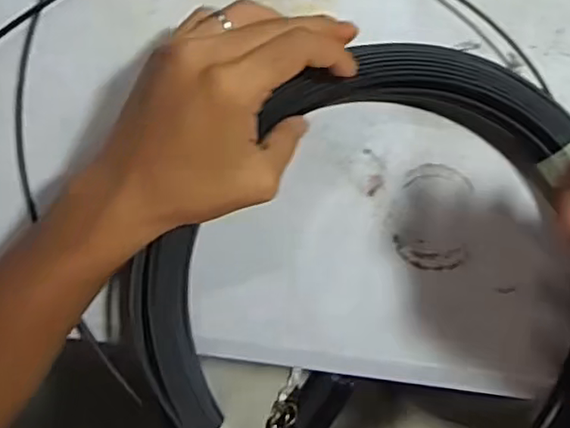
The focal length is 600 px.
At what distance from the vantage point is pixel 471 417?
0.519 m

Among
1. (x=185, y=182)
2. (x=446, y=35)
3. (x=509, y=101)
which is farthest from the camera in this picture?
(x=446, y=35)

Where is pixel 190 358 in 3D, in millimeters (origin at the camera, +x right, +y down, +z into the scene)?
(-50, 78, 337)

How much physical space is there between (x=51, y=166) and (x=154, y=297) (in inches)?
4.15

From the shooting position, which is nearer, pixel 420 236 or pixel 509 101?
pixel 509 101

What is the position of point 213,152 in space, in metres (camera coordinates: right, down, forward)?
(-0.032, -0.029, 0.286)

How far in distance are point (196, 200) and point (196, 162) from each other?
0.021 meters

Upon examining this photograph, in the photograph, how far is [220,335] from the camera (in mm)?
354

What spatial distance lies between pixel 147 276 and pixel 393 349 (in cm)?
15.0

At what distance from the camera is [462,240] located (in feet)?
1.195

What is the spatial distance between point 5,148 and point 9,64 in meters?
0.049

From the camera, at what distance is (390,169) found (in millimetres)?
365

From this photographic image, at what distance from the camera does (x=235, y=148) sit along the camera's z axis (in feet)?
0.951

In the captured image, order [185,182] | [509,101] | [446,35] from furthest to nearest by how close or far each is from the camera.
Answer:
1. [446,35]
2. [509,101]
3. [185,182]

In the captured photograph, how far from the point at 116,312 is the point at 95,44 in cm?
15.8

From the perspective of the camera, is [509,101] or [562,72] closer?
[509,101]

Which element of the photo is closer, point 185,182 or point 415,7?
point 185,182

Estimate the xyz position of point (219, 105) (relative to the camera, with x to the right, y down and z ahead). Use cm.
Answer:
(-2.9, -4.9, 27.7)

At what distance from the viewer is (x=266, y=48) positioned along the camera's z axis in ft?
0.909

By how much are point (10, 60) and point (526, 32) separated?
311 millimetres

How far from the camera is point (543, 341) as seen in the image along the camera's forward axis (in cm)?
35.6

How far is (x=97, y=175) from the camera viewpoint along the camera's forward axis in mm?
305

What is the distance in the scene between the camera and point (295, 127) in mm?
343
